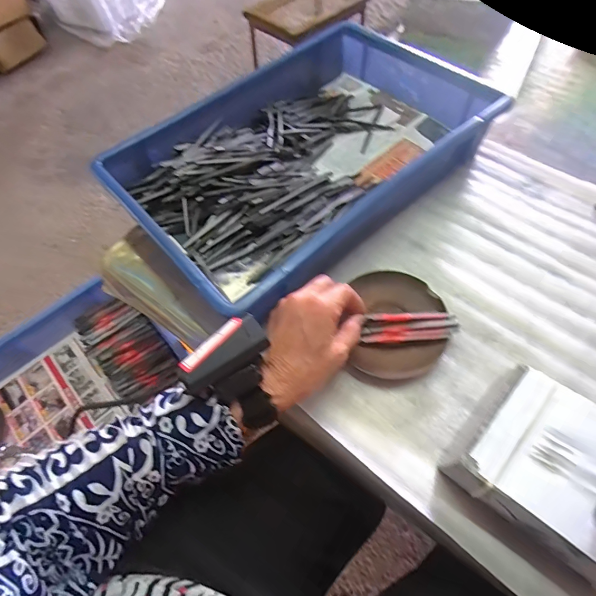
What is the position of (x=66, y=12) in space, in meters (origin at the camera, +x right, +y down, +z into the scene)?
(-1.116, -1.378, 1.868)

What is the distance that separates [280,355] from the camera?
0.31m

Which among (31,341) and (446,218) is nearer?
(446,218)

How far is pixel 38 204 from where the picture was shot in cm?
132.2

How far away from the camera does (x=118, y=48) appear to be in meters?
1.70

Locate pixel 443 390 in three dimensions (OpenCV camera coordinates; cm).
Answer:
(13.7, 8.7, 36.5)

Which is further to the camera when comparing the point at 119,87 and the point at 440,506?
the point at 119,87

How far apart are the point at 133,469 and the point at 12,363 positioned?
1.933 ft

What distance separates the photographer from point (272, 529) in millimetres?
400

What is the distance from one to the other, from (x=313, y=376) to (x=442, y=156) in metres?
0.30

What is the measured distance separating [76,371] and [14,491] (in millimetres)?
509

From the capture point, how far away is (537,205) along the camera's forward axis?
463 millimetres

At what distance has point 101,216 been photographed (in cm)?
128.3

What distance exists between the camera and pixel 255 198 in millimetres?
446

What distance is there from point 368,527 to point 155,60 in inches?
77.33

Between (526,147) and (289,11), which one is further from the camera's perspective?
(289,11)

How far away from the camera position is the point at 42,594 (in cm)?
23.9

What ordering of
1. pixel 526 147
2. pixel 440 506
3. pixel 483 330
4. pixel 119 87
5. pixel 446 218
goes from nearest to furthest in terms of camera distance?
pixel 440 506, pixel 483 330, pixel 446 218, pixel 526 147, pixel 119 87

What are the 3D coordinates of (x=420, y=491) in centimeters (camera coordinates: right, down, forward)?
(10.1, 16.0, 32.0)

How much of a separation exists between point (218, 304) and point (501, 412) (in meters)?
0.25

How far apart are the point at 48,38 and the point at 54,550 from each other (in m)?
2.25

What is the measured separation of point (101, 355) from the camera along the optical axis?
67.3 centimetres

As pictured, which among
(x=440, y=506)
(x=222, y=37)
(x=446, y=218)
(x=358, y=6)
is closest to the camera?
(x=440, y=506)
